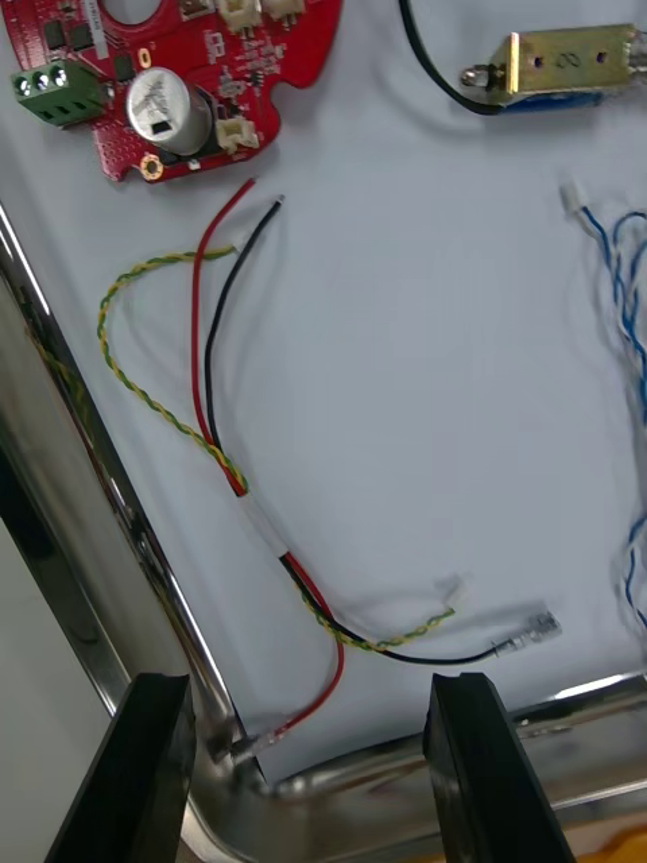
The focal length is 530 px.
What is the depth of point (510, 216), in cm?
14.8
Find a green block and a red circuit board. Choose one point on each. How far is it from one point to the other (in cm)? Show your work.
Green block: at (59, 91), depth ≈ 12.8 cm
Red circuit board: at (205, 51), depth ≈ 13.0 cm
Gap across the image ≈ 3.7 cm
Depth gap = 13.0 - 12.8 = 0.2 cm
Total distance = √(gap across the image² + depth gap²) = √(3.7² + 0.2²) = 3.7 cm
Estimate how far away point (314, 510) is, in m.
0.172
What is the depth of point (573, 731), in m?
0.179
